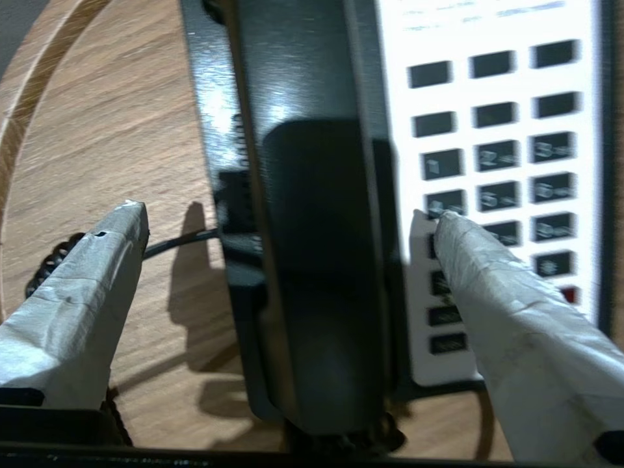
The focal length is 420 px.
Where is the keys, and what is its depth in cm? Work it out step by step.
Pixel: (492, 156)
Endpoints: (478, 158), (515, 153)
Size in pixels = sqrt((515 - 478)^2 + (158 - 153)^2) = 37 px
True size ≈ 1.3 cm
Distance = focal length * true size / size in pixels = 420 * 1.3 / 37 = 14.8 cm
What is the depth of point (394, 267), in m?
0.161
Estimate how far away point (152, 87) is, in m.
0.209
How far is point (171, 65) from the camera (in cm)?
20.8
